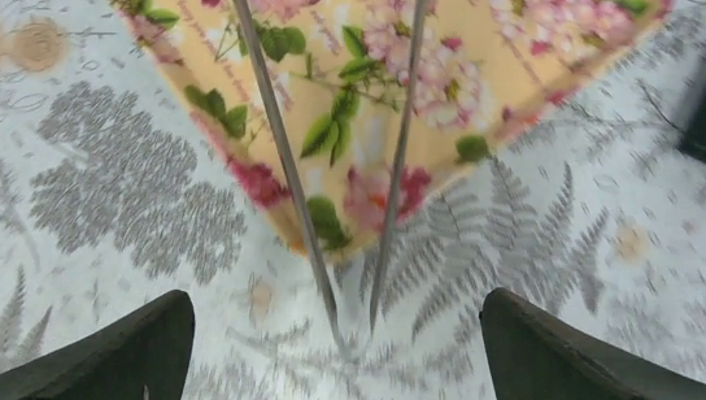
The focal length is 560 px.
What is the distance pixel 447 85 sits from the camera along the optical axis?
10.81 inches

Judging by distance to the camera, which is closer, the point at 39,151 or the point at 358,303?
the point at 358,303

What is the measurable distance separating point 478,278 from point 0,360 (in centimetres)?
25.5

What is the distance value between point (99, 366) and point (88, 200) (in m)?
0.226

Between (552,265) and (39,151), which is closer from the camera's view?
(552,265)

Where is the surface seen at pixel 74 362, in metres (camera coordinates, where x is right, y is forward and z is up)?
(-0.047, 0.091, -0.027)

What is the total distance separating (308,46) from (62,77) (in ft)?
0.442

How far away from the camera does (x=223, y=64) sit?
28.7 centimetres

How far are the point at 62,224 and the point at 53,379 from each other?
23.7 cm

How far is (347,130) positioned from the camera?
278 mm

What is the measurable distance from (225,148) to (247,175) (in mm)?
17

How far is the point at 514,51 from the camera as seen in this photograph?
273 mm

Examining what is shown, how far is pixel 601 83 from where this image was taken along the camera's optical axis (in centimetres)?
27.2

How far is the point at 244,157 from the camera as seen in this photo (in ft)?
0.916

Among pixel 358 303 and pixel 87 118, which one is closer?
pixel 358 303

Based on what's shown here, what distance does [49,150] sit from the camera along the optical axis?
0.975ft

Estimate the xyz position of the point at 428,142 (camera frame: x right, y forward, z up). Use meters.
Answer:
(0.036, 0.274, 0.028)

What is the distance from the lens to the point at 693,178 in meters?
0.264

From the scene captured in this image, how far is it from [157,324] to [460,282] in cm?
17.9

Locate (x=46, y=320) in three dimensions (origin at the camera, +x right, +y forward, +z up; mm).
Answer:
(-163, 290, -64)

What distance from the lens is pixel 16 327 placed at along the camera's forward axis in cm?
29.1
